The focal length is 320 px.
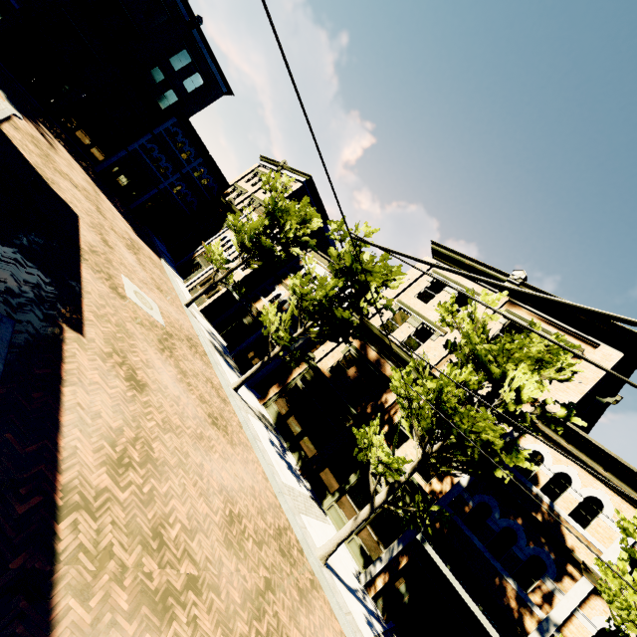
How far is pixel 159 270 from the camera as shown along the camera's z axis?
71.7ft

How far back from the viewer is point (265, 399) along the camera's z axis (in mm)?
18656

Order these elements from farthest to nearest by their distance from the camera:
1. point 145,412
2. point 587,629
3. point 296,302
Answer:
point 296,302 > point 587,629 > point 145,412

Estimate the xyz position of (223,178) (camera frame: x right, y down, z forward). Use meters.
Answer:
(-10.56, -15.53, 35.38)

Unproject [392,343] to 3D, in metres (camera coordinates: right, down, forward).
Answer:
(4.06, 1.39, 17.44)

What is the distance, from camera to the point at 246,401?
52.7ft

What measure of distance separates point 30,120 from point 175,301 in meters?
14.1

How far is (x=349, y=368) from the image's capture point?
1834cm

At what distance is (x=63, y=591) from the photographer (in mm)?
3385

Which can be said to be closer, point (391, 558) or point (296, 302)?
point (391, 558)

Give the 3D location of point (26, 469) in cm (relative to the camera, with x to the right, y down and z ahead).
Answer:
(-365, 188, 397)

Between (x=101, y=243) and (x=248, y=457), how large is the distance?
1117cm

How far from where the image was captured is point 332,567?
33.7 ft

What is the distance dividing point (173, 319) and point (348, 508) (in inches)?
468

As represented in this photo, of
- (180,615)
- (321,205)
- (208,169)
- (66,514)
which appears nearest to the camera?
(66,514)

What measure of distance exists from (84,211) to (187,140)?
20856 millimetres

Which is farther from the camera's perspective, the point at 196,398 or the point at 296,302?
the point at 296,302

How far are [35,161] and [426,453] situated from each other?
65.7 ft

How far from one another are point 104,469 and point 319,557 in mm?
7667

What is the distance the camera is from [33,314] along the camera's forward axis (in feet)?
20.6

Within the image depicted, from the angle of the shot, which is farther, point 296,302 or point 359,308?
point 296,302

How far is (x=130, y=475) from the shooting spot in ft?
18.0

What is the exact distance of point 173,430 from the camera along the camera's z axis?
25.9 feet
